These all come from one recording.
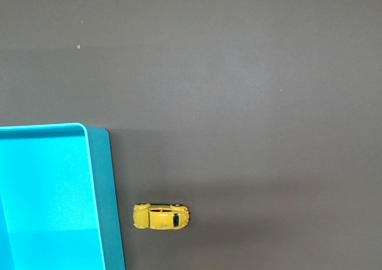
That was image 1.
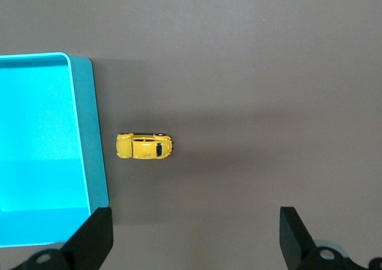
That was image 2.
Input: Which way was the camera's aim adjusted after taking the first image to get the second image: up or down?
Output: down
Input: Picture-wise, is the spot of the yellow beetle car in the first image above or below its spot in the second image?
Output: below
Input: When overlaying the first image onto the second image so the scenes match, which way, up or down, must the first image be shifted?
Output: up
